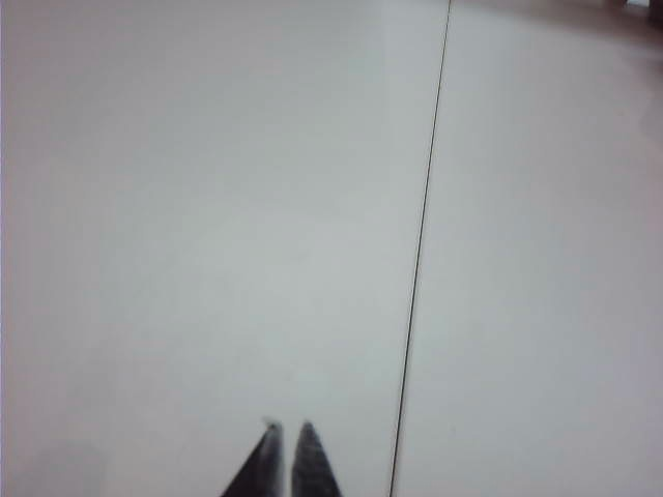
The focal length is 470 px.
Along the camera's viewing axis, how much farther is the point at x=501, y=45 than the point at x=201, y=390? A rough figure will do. Around 258 mm, I think.
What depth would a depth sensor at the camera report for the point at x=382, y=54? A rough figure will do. I'd estimate 420 mm.
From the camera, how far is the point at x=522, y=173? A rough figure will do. It's roughly 327 mm from the lens.
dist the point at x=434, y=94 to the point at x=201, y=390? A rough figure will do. About 294 mm, straight-line.
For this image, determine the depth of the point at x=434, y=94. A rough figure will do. I'd estimate 383 mm.
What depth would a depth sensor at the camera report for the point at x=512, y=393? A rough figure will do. The depth is 216 mm.
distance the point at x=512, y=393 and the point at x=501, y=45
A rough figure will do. 367 mm or so.
